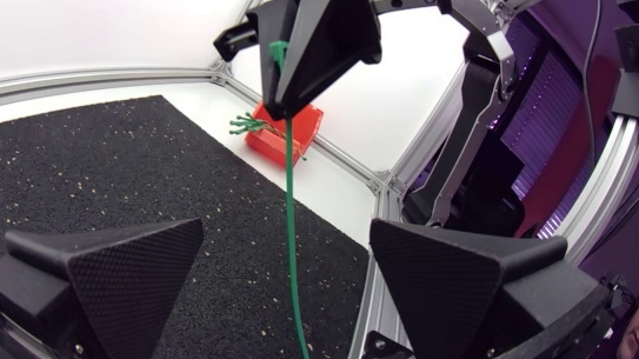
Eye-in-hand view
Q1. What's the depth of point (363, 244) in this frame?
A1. 55 cm

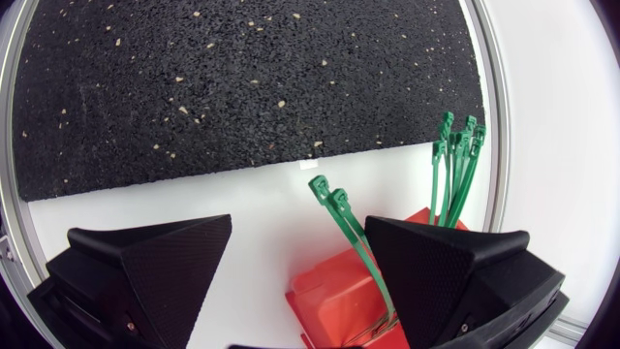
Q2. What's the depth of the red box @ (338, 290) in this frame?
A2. 11 cm

